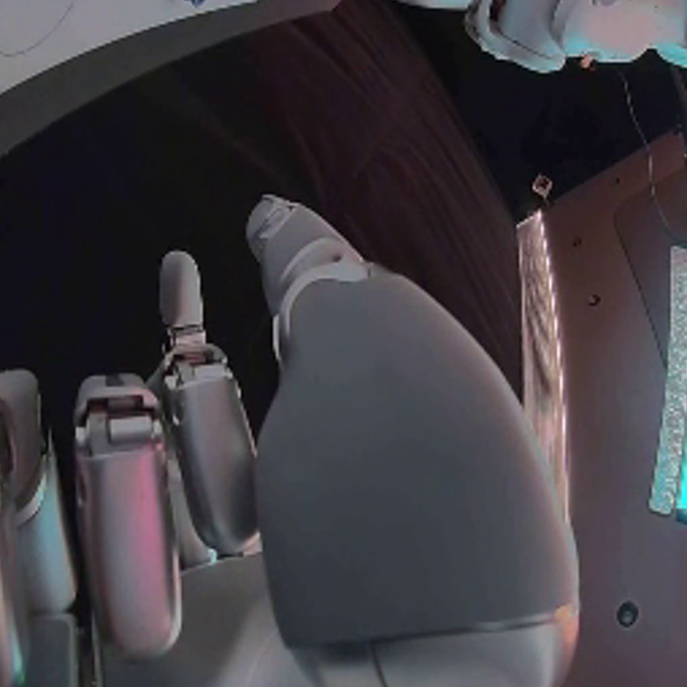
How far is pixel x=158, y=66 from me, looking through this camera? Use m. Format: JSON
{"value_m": 0.318}
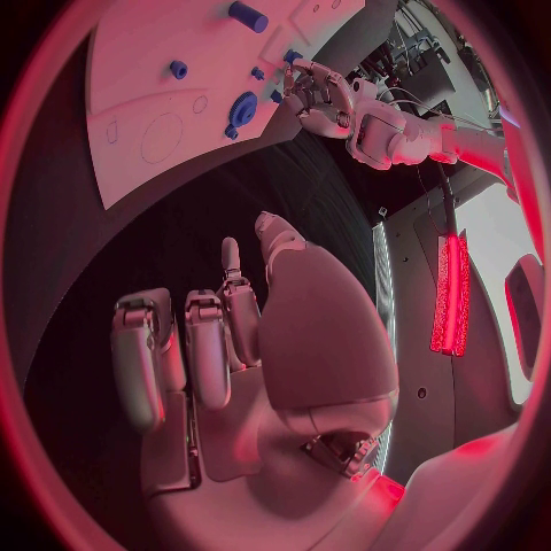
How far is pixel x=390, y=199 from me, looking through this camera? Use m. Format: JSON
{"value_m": 2.092}
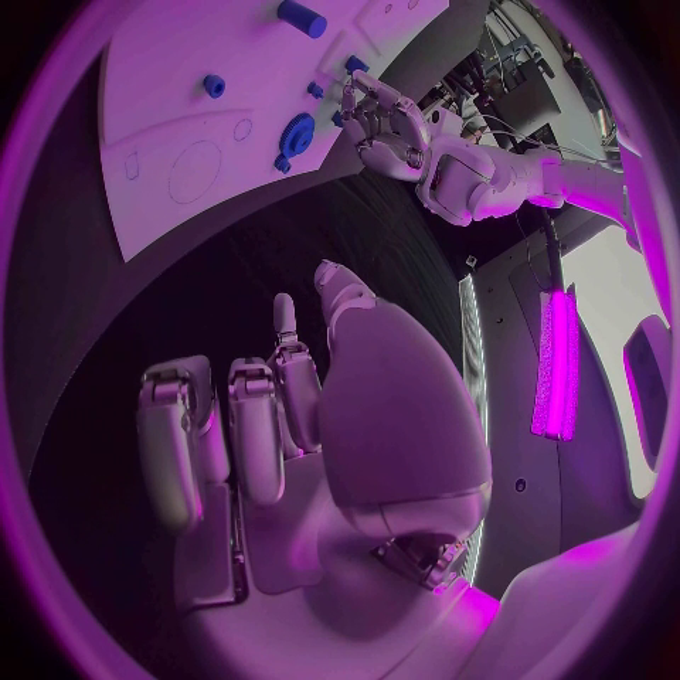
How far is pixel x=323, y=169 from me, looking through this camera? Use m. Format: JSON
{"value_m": 0.419}
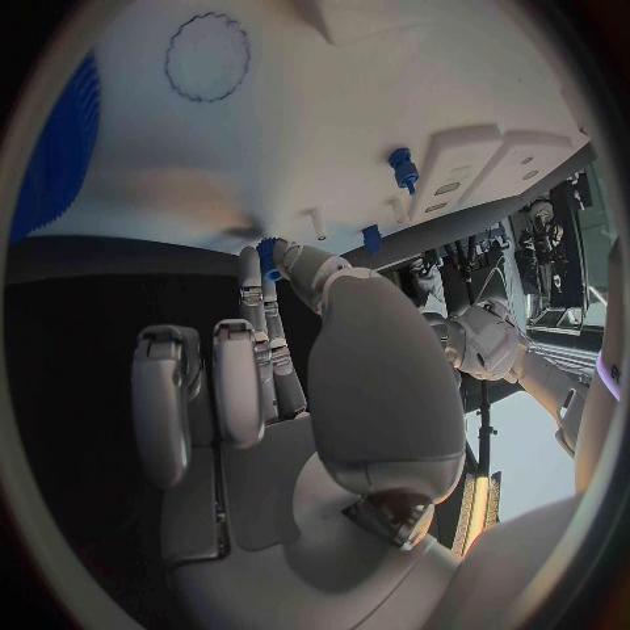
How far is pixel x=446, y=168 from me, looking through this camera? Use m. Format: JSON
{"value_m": 0.084}
